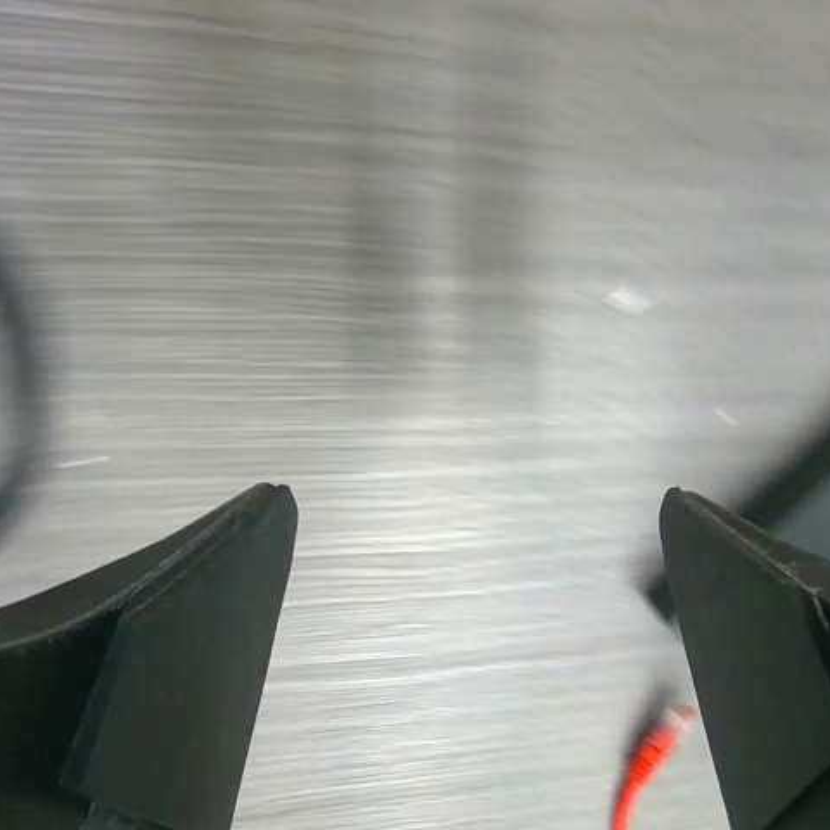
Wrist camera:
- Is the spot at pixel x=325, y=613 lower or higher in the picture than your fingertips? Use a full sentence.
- In the picture, the spot at pixel x=325, y=613 appears lower than the fingertips.
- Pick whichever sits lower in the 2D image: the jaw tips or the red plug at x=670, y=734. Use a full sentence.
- In the 2D image, the red plug at x=670, y=734 appears lower than the jaw tips.
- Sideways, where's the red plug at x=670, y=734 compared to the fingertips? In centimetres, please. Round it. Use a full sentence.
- The arm's lateral step to align the jaws with the red plug at x=670, y=734 is 8 centimetres to the right.
